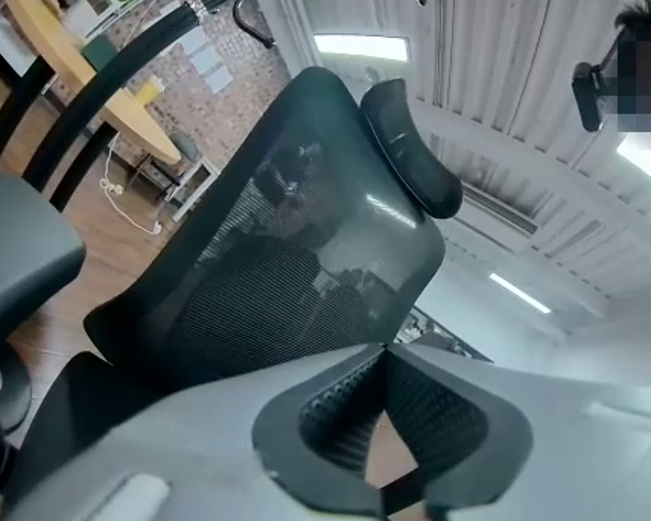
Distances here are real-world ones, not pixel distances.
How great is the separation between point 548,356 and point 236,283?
16.151ft

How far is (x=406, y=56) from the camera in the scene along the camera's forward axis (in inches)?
47.08

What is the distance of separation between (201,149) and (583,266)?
5091mm

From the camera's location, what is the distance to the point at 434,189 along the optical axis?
453mm

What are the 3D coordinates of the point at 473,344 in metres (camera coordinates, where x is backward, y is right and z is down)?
(-3.439, 2.504, 1.572)

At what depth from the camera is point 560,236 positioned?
6.116 feet

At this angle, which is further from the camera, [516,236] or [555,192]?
[516,236]

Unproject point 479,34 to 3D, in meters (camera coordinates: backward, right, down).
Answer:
(-0.966, 1.100, -1.732)

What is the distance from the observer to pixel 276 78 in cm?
243.1

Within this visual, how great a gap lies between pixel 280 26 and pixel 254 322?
3.20 meters

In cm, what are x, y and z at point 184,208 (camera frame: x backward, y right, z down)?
(-236.1, -154.5, -51.0)

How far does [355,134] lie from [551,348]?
486.7 centimetres

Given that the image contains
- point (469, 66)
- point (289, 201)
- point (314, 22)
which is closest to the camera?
point (289, 201)

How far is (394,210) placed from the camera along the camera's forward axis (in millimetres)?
418

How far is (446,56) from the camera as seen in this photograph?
1.35 metres

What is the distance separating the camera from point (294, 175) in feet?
0.99

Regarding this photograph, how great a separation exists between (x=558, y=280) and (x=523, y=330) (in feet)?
4.41

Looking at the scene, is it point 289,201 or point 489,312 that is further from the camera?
point 489,312

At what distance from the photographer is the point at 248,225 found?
11.11 inches

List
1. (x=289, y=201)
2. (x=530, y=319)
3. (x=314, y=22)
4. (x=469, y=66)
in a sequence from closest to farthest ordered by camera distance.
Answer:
1. (x=289, y=201)
2. (x=469, y=66)
3. (x=314, y=22)
4. (x=530, y=319)

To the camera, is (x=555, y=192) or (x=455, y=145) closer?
(x=555, y=192)

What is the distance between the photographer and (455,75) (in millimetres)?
1446

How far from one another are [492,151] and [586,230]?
148.5 centimetres
